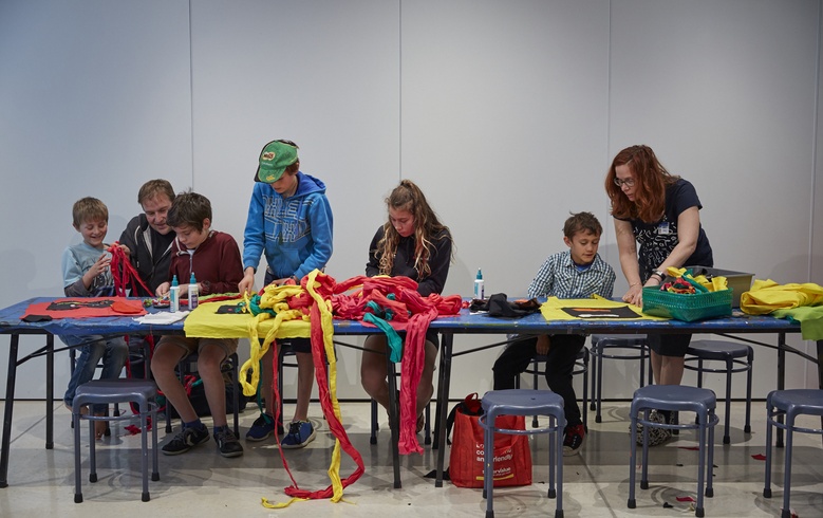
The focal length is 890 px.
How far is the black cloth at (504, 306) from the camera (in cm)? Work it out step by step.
Edge pixels: (471, 300), (538, 312)
Real span ≈ 32.3 cm
Span in the image = √((538 - 471)² + (312 - 300)²) = 68 px
Distance from the camera = focal length × real span / span in the image = 890 × 32.3 / 68 = 422.7 cm
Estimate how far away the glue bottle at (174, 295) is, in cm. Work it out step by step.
Edge pixels: (174, 274), (174, 312)
Real span ≈ 18.3 cm
Span in the image = 312 - 274 = 38 px
Distance from the camera = focal length × real span / span in the image = 890 × 18.3 / 38 = 428.6 cm
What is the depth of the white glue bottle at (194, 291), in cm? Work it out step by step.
Edge pixels: (193, 272), (193, 309)
Real span ≈ 18.7 cm
Span in the image = 309 - 272 = 37 px
Distance from the camera = focal length × real span / span in the image = 890 × 18.7 / 37 = 449.8 cm
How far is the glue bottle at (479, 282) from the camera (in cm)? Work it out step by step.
Edge pixels: (479, 268), (479, 299)
Real span ≈ 15.7 cm
Span in the image = 299 - 268 = 31 px
Distance from the camera = focal length × real span / span in the image = 890 × 15.7 / 31 = 450.7 cm
